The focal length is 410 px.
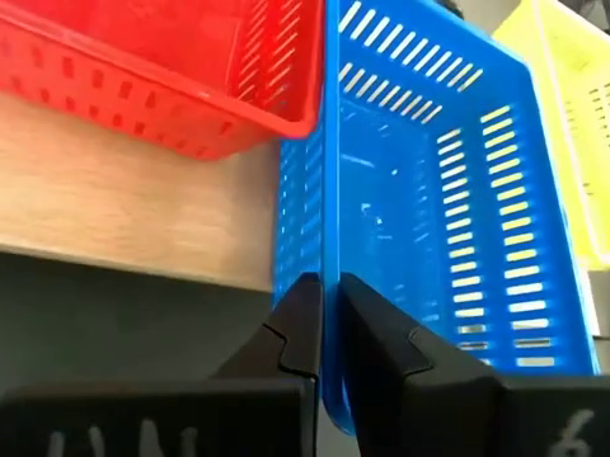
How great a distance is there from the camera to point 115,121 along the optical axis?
5.24 inches

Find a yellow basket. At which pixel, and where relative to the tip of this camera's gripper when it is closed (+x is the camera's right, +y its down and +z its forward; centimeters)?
(605, 140), offset (19.2, -7.7, 16.8)

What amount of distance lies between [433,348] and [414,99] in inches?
7.46

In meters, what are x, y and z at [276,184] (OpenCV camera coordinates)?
(-0.012, -0.018, 0.173)

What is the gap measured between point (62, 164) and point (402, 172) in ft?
0.553

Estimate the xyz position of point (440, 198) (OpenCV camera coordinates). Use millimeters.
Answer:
(76, -17, 234)

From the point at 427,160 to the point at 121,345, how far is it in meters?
0.222

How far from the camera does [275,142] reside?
0.178m

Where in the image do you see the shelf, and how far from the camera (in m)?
[59, 210], 0.128 m

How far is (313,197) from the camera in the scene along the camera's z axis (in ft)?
0.424

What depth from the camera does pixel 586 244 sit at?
199 millimetres

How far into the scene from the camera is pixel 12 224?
0.121 metres

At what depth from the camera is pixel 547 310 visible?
0.579 feet

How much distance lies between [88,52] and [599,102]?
32.0 centimetres

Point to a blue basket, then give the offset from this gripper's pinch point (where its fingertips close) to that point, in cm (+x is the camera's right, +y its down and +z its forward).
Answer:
(440, 191), offset (6.8, -4.0, 12.7)

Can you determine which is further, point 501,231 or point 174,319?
point 174,319

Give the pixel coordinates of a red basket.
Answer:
(122, 57)

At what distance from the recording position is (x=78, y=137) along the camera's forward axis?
13.5cm

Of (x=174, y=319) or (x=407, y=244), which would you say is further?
(x=174, y=319)

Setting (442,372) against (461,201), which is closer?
(442,372)

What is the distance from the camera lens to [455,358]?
6.5cm
